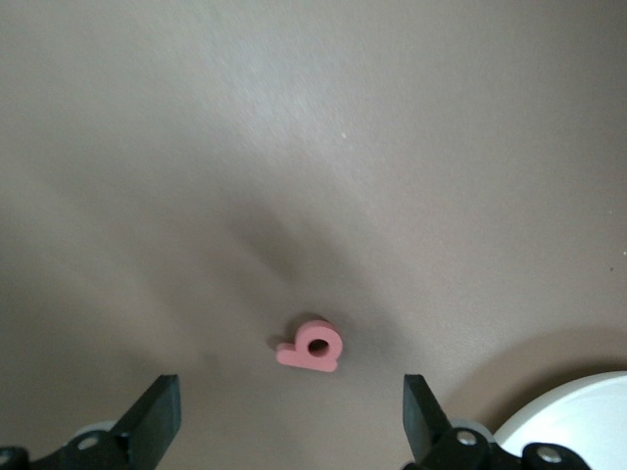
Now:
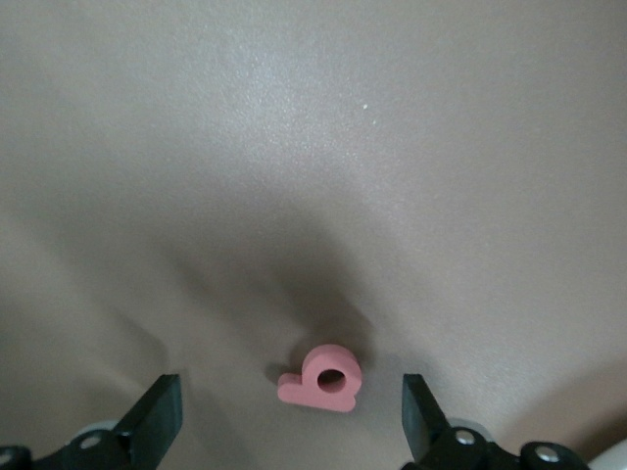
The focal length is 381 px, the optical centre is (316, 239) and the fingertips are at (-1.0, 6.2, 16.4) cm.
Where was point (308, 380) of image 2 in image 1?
[300, 347]
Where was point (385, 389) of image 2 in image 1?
[361, 354]
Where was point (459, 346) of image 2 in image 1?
[421, 320]
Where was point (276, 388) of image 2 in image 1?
[274, 353]
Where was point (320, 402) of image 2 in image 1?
[310, 364]
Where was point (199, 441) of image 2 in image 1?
[212, 395]
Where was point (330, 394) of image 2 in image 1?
[317, 358]
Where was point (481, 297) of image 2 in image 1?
[440, 280]
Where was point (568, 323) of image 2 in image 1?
[506, 303]
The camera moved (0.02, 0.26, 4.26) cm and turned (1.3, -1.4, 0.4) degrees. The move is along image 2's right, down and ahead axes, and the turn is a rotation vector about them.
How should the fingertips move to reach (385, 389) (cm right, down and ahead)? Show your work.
Match in image 1: (361, 354)
Lens distortion: small
Without the rotation = (361, 354) rotated by (-1.3, 1.4, -0.4) degrees = (372, 364)
Parallax in y = 364 - 389 = -25 px
Pixels from centre = 364 - 239 = 125 px
Depth = (focal length · move down - pixels from centre · move ahead) / parallax = (381 · 0.26 - 125 · 4.26) / (-25) = (99.06 - 532.5) / (-25) = -433.44 / (-25) = 17.3 cm
Right of the camera = (x - centre x) · depth / focal length = (385 - 316) · 17.3 / 381 = 3.1 cm
Down from the camera = (y - centre y) · depth / focal length = (389 - 239) · 17.3 / 381 = 6.8 cm
From the fingertips = (right, down, depth) - fingertips = (3.1, 6.8, 17.3) - (-1.0, 6.2, 16.4) = (4.1, 0.6, 0.9) cm
Would closing now pinch that exact spot? maybe
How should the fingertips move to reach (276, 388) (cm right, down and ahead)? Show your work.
Match in image 1: (274, 353)
Lens distortion: small
Without the rotation = (274, 353) rotated by (-1.3, 1.4, -0.4) degrees = (284, 362)
Parallax in y = 362 - 388 = -26 px
Pixels from centre = 362 - 239 = 123 px
Depth = (focal length · move down - pixels from centre · move ahead) / parallax = (381 · 0.26 - 123 · 4.26) / (-26) = (99.06 - 523.98) / (-26) = -424.92 / (-26) = 16.3 cm
Right of the camera = (x - centre x) · depth / focal length = (276 - 316) · 16.3 / 381 = -1.7 cm
Down from the camera = (y - centre y) · depth / focal length = (388 - 239) · 16.3 / 381 = 6.4 cm
From the fingertips = (right, down, depth) - fingertips = (-1.7, 6.4, 16.3) - (-1.0, 6.2, 16.4) = (-0.7, 0.2, -0.1) cm
Would closing now pinch that exact spot? yes
